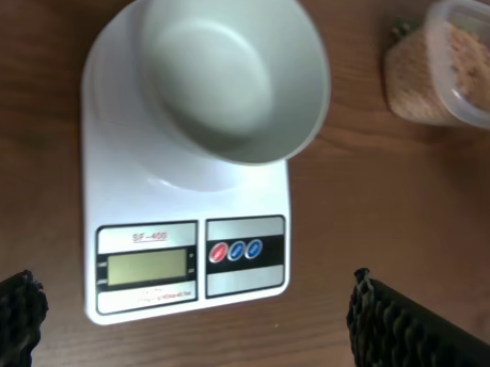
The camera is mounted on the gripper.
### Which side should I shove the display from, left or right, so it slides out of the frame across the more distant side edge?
Left

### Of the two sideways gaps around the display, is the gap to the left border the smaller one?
Yes

